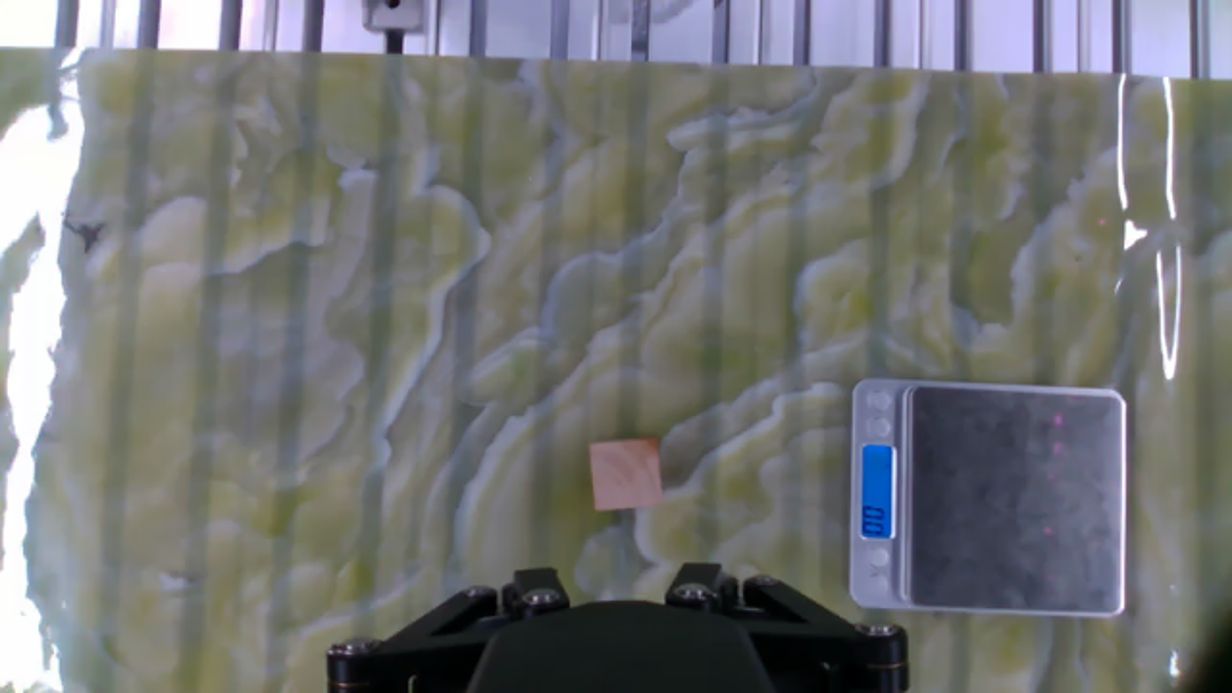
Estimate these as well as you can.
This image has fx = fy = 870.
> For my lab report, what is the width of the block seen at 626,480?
3 centimeters.
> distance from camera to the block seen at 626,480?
39 centimeters.
